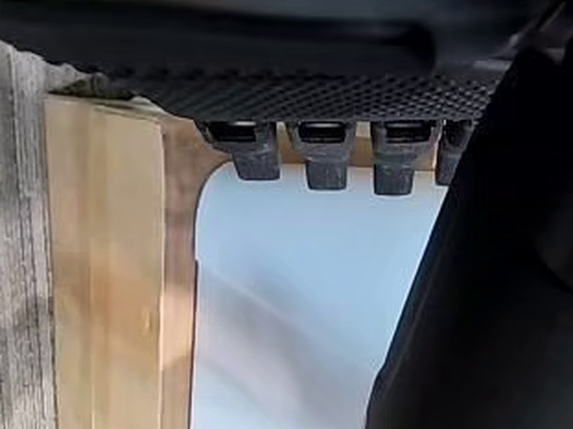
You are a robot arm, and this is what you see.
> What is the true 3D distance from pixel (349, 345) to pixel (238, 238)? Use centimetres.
13.0
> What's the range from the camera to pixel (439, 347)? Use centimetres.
6.6
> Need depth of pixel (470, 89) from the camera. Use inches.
3.0
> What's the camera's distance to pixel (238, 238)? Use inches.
17.1
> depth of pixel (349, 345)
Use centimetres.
35.2
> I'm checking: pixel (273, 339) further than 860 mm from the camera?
no
